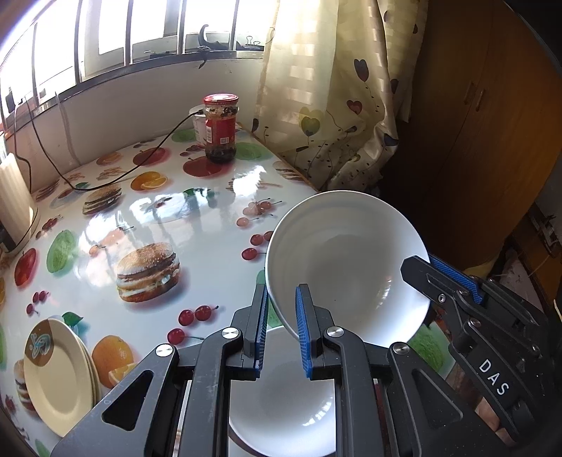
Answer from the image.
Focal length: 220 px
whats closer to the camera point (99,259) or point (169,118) Point (99,259)
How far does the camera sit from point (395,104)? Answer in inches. Approx. 26 inches
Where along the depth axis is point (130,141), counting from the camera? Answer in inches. Approx. 17 inches
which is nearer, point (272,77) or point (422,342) Point (422,342)
